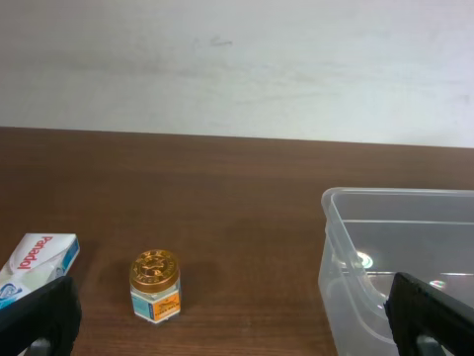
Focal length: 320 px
> If the gripper closed right now aiming at the gold lid, on which side of the gripper, from the camera's view, would the gold lid be left behind, left or right? Return JSON.
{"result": "left"}
> Hit the box at (x=39, y=262) sideways toward the farthest side edge of the frame. Which way is that, right or left? Return JSON.
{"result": "right"}
> Would turning the camera right reduce the error in centring the jar? Return JSON.
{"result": "no"}
